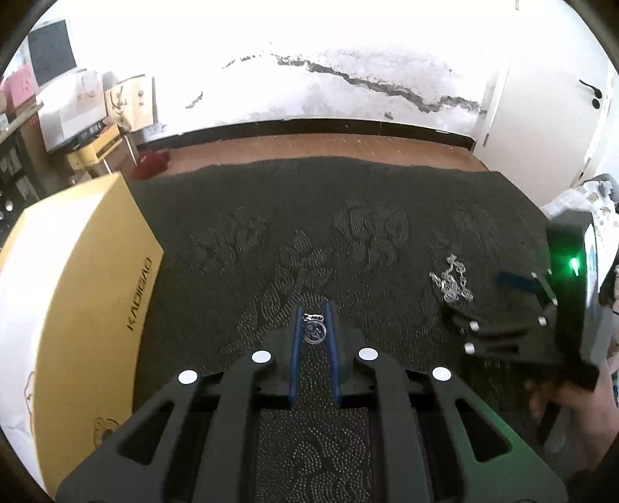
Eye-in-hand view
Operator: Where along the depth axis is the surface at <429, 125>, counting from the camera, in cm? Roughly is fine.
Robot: I'd say 133 centimetres.
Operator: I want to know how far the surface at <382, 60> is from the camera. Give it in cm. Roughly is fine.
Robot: Maybe 100 centimetres.
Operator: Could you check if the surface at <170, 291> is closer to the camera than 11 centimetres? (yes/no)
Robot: no
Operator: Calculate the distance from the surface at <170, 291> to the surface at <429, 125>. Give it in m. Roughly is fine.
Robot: 1.74 metres
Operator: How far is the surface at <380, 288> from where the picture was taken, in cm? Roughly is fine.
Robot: The depth is 21 centimetres.
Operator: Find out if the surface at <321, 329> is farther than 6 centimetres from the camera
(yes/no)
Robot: yes
